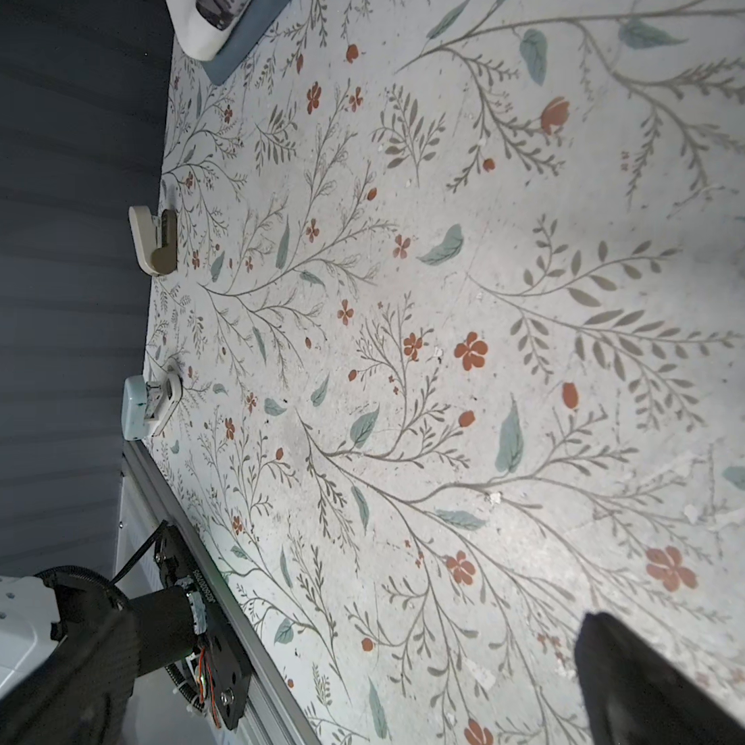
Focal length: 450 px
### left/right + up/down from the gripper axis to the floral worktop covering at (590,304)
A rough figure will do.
The in-plane displacement from the gripper axis to the floral worktop covering at (590,304) amounts to 9cm to the right and 3cm up.

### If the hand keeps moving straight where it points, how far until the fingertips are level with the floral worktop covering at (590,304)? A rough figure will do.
It's 10cm.

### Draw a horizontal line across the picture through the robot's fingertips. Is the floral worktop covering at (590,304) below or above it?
The floral worktop covering at (590,304) appears above the robot's fingertips in the picture.

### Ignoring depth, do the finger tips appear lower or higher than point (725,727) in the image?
In the image, the finger tips appear higher than point (725,727).

